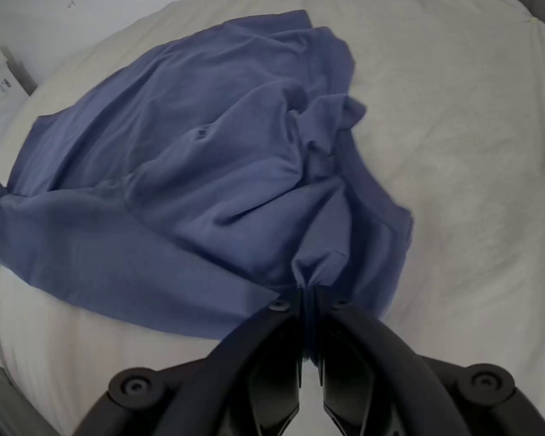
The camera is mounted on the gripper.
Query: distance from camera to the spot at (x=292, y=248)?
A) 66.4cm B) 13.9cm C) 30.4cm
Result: B
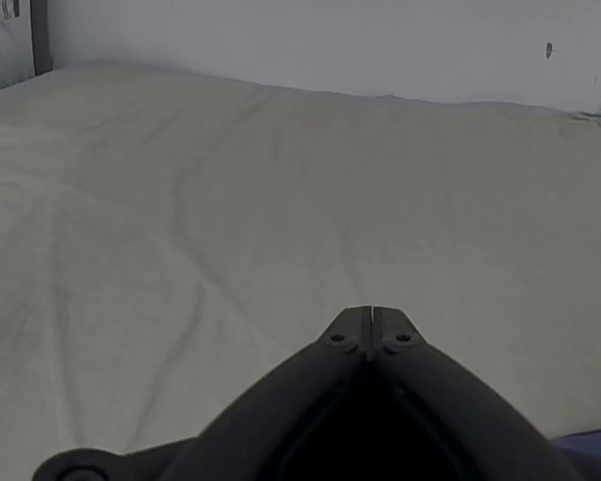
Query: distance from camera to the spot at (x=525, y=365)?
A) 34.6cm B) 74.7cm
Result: A
